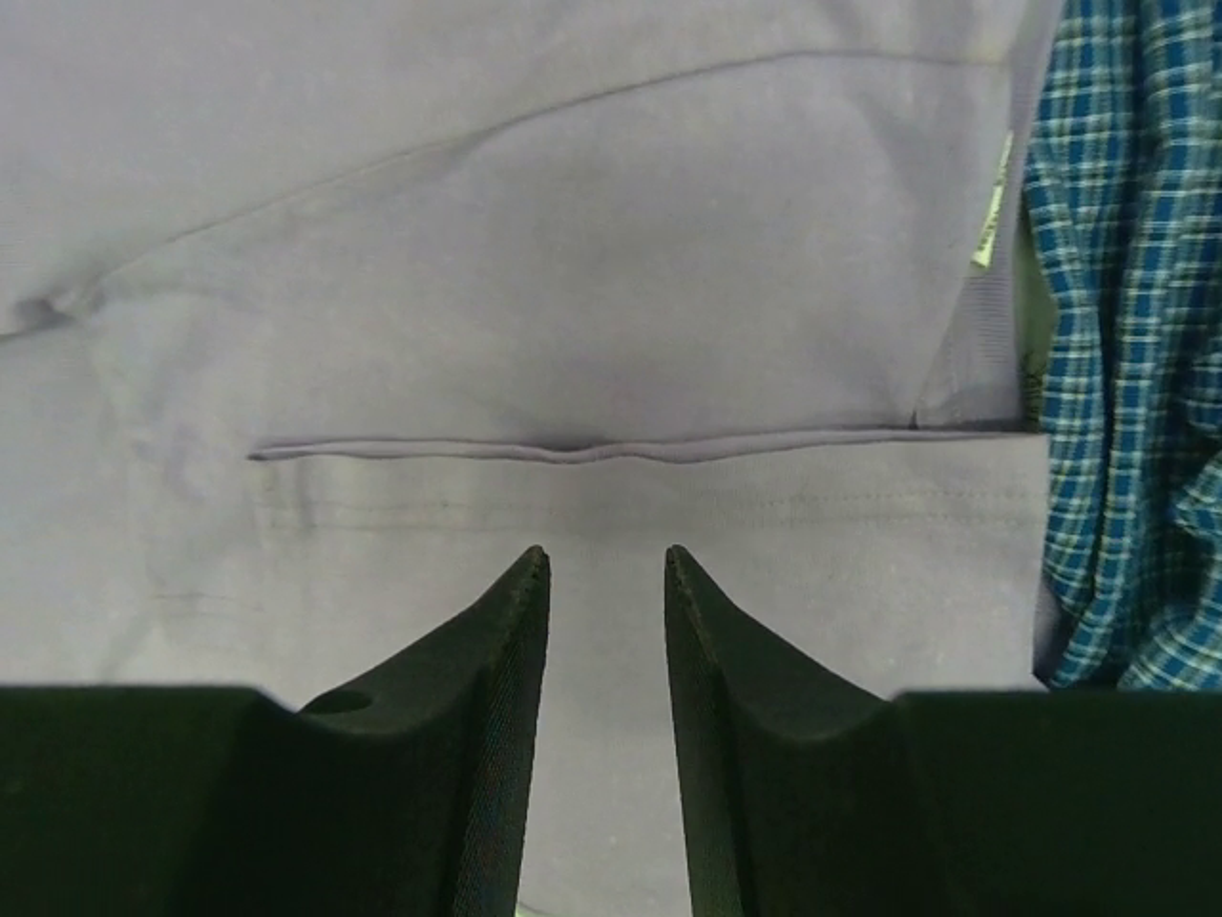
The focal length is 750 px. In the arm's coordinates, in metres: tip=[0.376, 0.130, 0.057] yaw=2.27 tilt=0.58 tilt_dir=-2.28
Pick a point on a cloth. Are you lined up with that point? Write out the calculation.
Cloth: pixel (1127, 144)
Where the gripper would land: (626, 490)
Gap right in the picture ≈ 0.104 m
Gap up in the picture ≈ 0.080 m
Picture right, in the arm's axes = (cos(yaw), sin(yaw)) = (cos(2.27), sin(2.27)) = (-0.644, 0.765)
Picture up, in the arm's axes = (-sin(yaw), cos(yaw)) = (-0.765, -0.644)
Move = gap right × picture right + gap up × picture up = 0.104 × (-0.644, 0.765) + 0.080 × (-0.765, -0.644) = (-0.128, 0.028) m
Target = tip + move = (0.376, 0.130) + (-0.128, 0.028) = (0.248, 0.158) m
Distance to move = √((-0.128)² + 0.028²) = 0.131 m
Lined up (within 0.02 m)? 0.131 ≥ 0.02, so no
